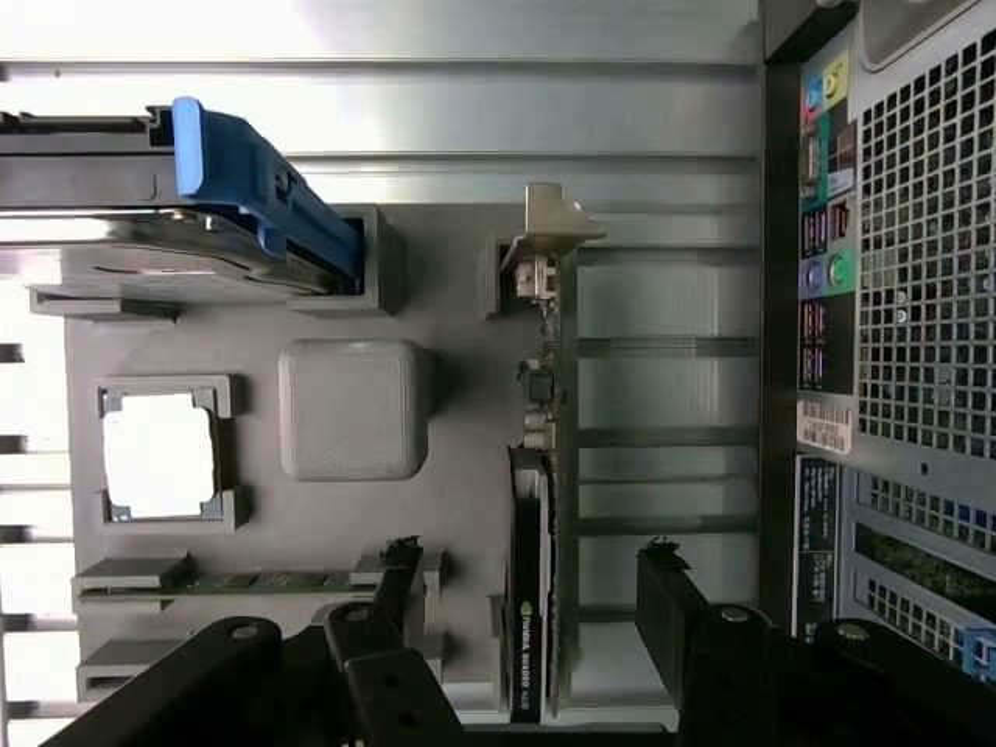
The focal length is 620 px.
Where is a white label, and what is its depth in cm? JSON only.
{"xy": [820, 424], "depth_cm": 23.6}
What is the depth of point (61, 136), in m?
0.110
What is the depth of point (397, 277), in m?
0.249
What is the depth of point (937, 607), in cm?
19.1
